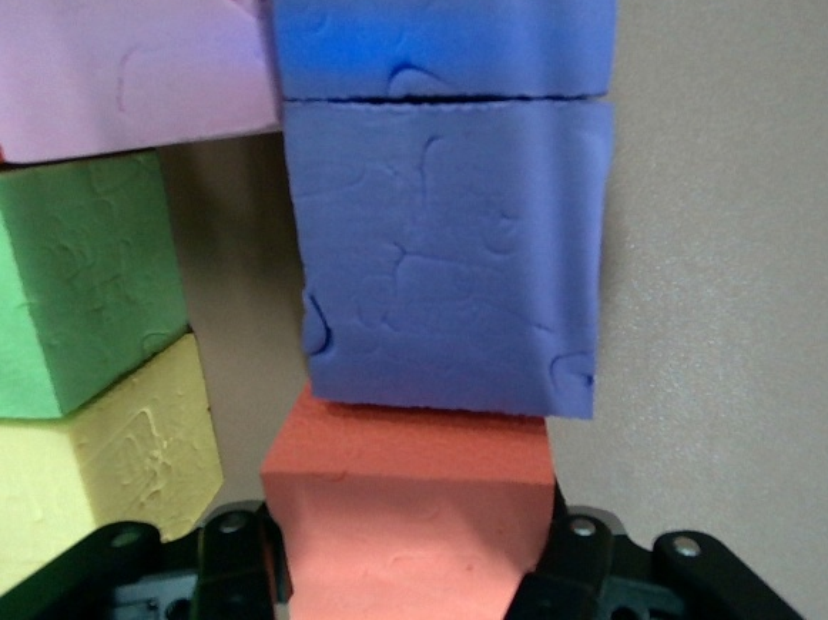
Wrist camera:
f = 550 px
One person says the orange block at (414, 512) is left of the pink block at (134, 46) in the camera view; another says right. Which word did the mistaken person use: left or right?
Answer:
left
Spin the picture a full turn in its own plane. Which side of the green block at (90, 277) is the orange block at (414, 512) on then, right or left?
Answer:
right
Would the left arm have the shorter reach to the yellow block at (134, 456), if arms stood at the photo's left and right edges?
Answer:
yes
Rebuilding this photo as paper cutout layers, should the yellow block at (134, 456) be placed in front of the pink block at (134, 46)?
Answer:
no
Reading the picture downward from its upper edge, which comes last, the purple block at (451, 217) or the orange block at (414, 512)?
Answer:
the orange block
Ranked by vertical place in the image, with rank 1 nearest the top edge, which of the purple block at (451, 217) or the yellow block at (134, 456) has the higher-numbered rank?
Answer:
the yellow block
